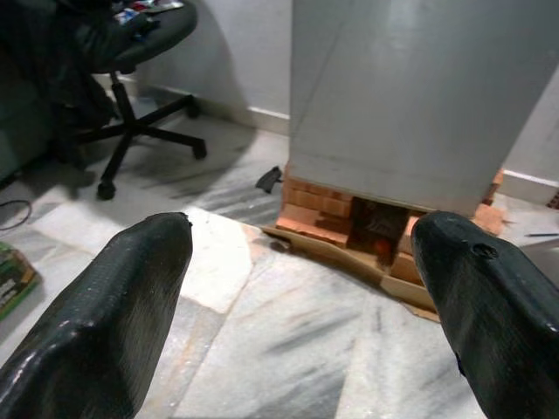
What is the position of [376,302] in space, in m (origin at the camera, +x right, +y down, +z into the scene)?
(0.241, 0.234, 0.907)

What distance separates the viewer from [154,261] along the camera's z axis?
0.237 ft

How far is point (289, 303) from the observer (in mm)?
907

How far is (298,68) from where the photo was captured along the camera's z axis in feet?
2.298

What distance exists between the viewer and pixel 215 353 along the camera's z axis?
825 mm

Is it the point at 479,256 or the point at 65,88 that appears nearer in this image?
the point at 479,256

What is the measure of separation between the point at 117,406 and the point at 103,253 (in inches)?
1.18

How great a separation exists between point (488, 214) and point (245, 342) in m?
0.657

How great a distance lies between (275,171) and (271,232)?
324 millimetres

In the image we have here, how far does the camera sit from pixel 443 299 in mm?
86

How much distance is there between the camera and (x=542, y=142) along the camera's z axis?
102.0 centimetres

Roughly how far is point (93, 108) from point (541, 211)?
1.357m

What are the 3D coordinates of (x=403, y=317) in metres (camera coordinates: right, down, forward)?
(0.301, 0.264, 0.880)

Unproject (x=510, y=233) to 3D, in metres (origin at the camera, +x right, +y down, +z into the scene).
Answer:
(0.680, 0.068, 1.055)

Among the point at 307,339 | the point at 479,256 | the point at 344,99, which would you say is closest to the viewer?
the point at 479,256

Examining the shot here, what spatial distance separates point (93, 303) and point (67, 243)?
45.76 inches

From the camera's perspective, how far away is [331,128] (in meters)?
0.766

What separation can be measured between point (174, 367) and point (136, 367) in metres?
0.836

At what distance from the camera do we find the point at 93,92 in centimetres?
91.5

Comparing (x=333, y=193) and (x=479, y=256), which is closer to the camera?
(x=479, y=256)

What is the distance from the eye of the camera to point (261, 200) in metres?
1.161

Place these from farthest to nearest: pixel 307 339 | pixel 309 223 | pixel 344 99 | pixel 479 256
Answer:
pixel 309 223 > pixel 307 339 > pixel 344 99 > pixel 479 256

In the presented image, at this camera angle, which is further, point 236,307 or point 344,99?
point 236,307
